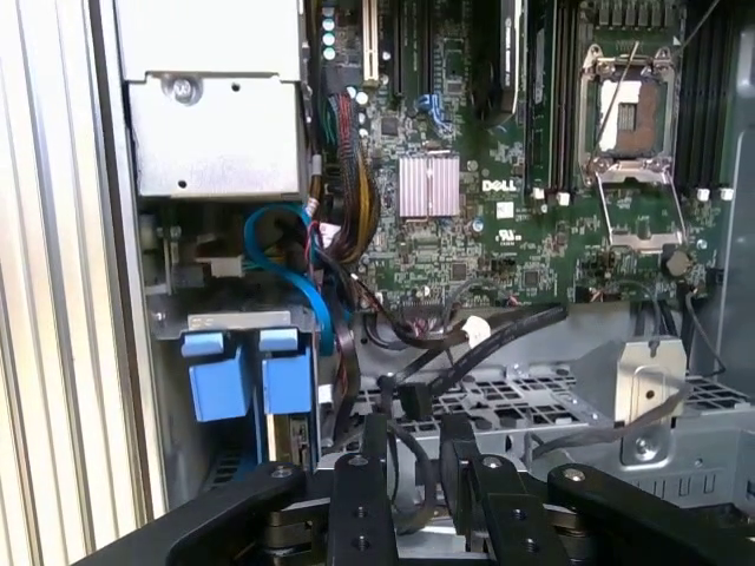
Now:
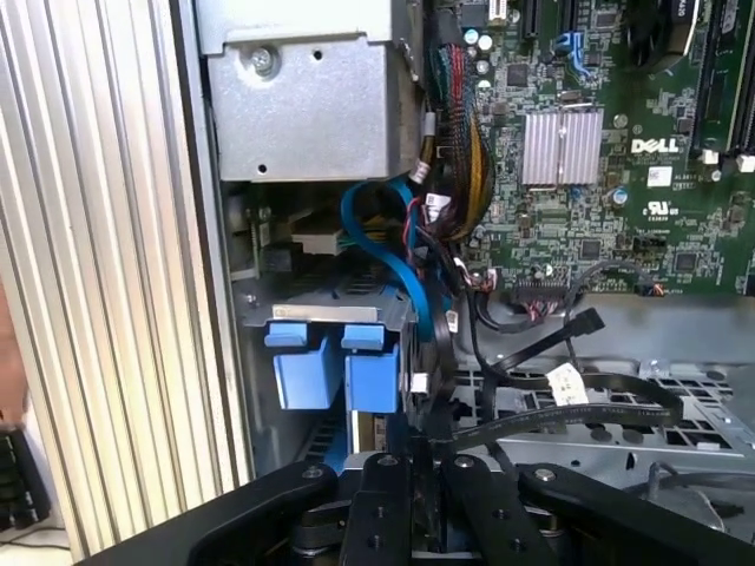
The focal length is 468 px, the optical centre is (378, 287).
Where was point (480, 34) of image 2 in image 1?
[358, 91]
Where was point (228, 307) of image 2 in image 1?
[144, 320]
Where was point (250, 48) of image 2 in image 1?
[172, 78]
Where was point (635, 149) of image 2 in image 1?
[485, 188]
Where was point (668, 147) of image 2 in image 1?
[508, 187]
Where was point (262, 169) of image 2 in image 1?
[182, 184]
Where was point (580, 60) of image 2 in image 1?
[438, 116]
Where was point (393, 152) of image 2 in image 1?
[300, 176]
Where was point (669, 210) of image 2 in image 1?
[514, 236]
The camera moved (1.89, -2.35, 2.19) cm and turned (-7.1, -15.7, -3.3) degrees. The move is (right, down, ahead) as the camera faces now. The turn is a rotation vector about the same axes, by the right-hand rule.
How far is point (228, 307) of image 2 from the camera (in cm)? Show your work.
Match in image 1: (144, 320)
Lens distortion: small
Corrected for the turn = (144, 320) rotated by (7.1, 15.7, 3.3) degrees = (288, 252)
Parallax in x = 288 - 228 = 60 px
Pixels from centre = 288 - 378 = -90 px
Depth = (focal length × move right - pixels from centre × move ahead) / parallax = (468 × 1.89 - (-90) × 2.19) / 60 = (884.52 - (-197.1)) / 60 = 1081.62 / 60 = 18.0 cm
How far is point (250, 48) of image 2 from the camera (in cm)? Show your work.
Match in image 1: (172, 78)
Lens distortion: small
Corrected for the turn = (172, 78) rotated by (7.1, 15.7, 3.3) degrees = (317, 15)
Parallax in x = 317 - 250 = 67 px
Pixels from centre = 317 - 378 = -61 px
Depth = (focal length × move right - pixels from centre × move ahead) / parallax = (468 × 1.89 - (-61) × 2.19) / 67 = (884.52 - (-133.59)) / 67 = 1018.11 / 67 = 15.2 cm
